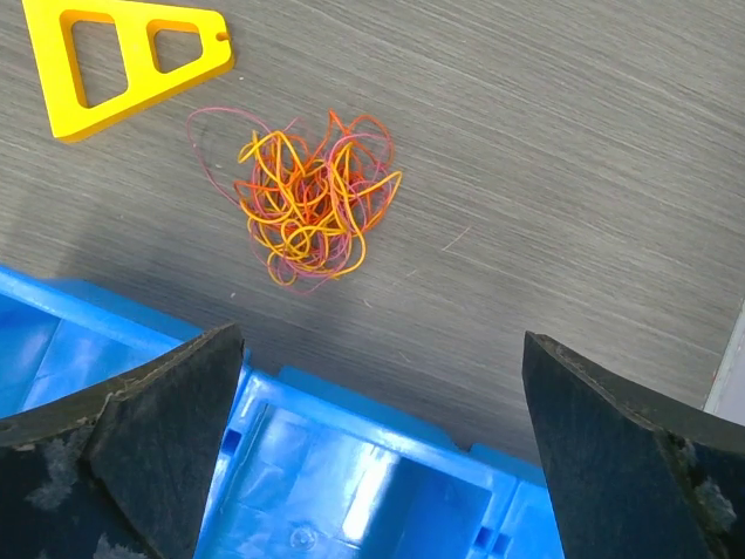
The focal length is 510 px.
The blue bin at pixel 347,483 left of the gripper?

Yes.

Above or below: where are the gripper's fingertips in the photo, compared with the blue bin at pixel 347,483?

Above.

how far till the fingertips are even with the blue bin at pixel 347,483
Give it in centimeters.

4.0 cm.

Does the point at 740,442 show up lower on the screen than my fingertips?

Yes.

